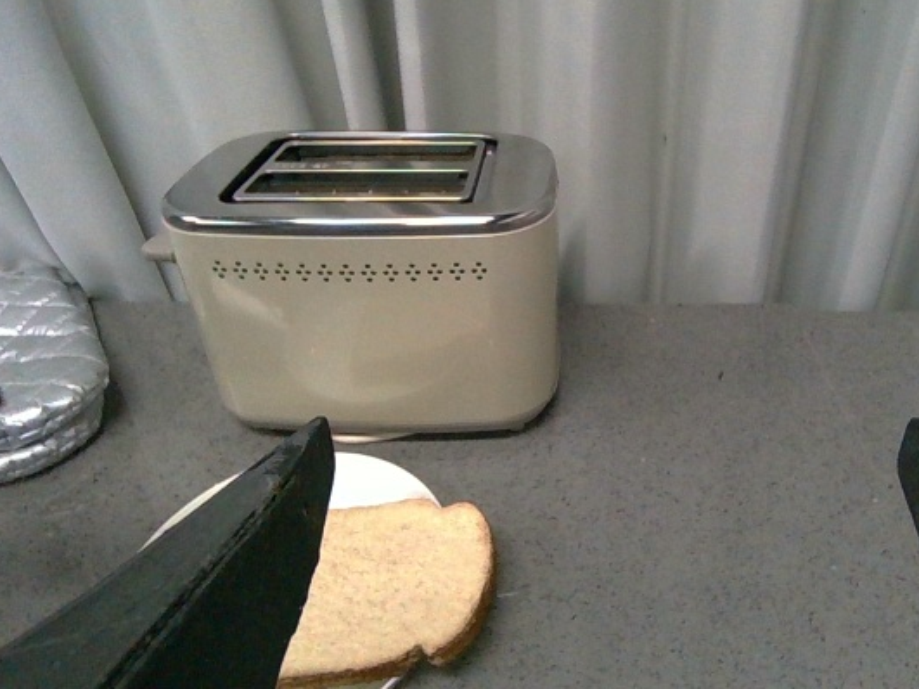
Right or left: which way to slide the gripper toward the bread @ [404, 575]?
Left
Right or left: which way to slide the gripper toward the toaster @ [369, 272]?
Left
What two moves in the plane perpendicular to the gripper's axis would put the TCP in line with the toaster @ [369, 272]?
117 millimetres left, then 136 millimetres down
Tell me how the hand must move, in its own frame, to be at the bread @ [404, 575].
86 millimetres left, then 258 millimetres down, then 169 millimetres forward
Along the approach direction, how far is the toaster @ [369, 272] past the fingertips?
About 291 millimetres
